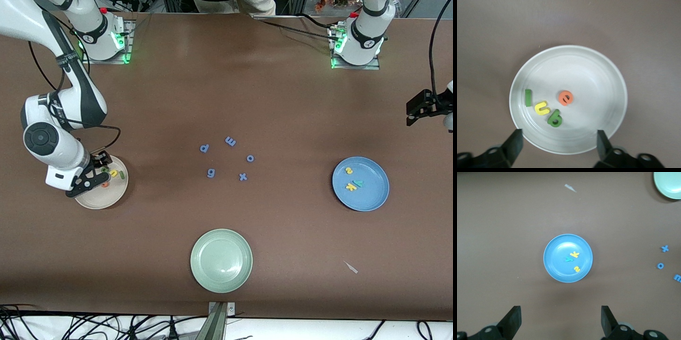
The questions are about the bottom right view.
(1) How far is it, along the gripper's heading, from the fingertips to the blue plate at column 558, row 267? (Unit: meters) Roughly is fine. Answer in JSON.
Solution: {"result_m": 0.40}
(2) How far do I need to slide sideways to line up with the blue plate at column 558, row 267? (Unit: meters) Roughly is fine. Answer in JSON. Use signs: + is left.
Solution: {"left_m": 0.04}
